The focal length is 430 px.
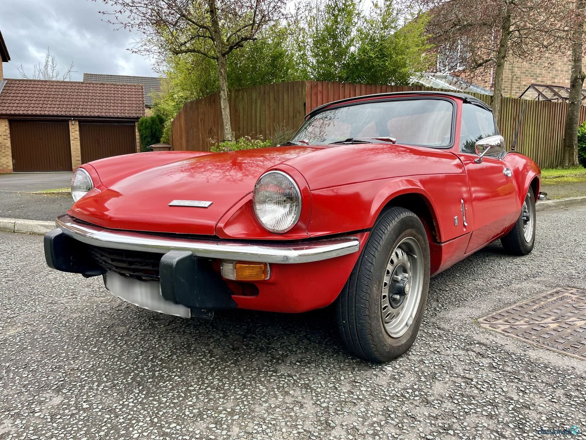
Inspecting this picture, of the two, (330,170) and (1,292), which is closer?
(330,170)

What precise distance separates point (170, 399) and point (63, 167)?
21785mm

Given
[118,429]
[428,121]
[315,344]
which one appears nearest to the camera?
[118,429]

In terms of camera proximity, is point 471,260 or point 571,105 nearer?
point 471,260

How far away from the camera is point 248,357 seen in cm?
213

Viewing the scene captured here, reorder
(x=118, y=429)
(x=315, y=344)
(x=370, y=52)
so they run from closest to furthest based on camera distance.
(x=118, y=429) < (x=315, y=344) < (x=370, y=52)

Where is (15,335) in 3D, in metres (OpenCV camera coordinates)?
(-1.59, 0.66, 2.45)

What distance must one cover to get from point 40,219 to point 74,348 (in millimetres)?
4020

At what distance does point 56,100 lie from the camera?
21.1 meters

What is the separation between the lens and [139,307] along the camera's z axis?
9.48 feet

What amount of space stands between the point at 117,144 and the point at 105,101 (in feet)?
7.62

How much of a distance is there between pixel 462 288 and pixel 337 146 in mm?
1681

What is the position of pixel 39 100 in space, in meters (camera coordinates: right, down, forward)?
(-12.35, -5.80, 20.81)

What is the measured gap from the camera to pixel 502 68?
9.65m

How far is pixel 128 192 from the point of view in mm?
2184

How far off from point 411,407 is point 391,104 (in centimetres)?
209

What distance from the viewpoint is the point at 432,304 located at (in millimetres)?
2861

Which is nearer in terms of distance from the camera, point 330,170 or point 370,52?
point 330,170

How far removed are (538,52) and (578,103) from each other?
8.99ft

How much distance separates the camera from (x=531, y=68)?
1812 centimetres

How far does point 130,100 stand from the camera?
72.7 ft

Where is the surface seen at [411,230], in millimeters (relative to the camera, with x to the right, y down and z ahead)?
(590, 50, 2125)

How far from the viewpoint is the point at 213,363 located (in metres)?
2.08
